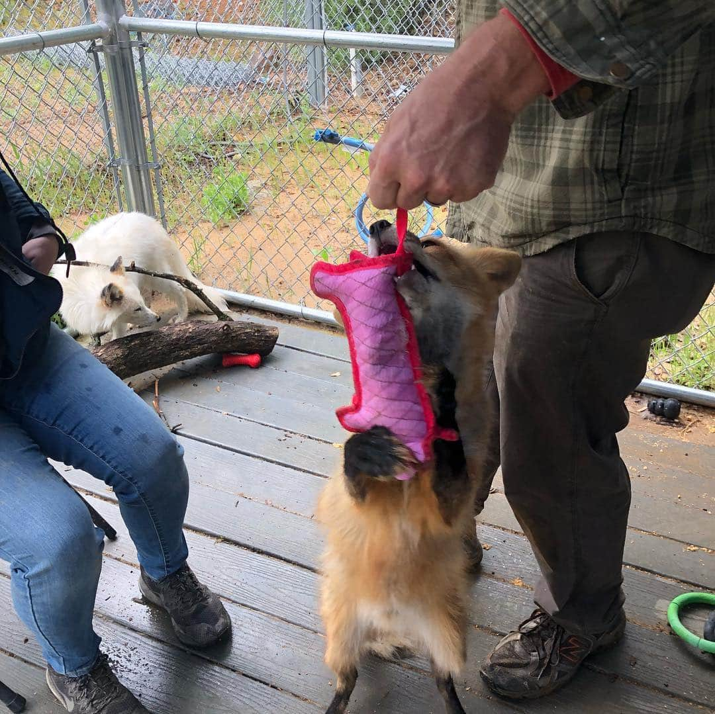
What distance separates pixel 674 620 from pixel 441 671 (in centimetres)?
83

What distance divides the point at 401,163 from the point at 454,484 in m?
0.75

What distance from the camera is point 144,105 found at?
3.96 meters

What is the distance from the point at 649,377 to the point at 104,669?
2.95 meters

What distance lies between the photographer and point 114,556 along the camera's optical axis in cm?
241

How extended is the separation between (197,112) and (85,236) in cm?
125

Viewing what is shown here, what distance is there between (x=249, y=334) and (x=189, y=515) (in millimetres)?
1225

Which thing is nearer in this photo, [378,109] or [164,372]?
[164,372]

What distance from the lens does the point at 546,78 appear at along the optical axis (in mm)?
1073

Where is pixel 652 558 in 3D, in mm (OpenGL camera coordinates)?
(1042, -711, -2391)

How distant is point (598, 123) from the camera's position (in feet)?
4.35

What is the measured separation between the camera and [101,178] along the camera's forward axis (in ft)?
14.1

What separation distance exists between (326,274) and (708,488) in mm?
2116

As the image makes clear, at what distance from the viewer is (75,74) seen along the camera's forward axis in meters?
4.29

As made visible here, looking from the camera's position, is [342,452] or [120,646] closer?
[342,452]

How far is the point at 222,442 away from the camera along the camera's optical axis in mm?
3012

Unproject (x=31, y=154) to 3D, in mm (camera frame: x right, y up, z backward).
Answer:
(-2179, 1354, -4520)

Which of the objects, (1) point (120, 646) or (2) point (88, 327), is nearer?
(1) point (120, 646)

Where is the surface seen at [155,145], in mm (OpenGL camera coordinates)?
(-1225, 1287, -4109)

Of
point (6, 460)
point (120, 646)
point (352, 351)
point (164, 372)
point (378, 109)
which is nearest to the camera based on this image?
point (352, 351)

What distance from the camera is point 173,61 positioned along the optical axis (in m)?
4.74

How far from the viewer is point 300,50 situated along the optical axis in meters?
5.71

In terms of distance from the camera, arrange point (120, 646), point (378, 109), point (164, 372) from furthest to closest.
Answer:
point (378, 109) → point (164, 372) → point (120, 646)
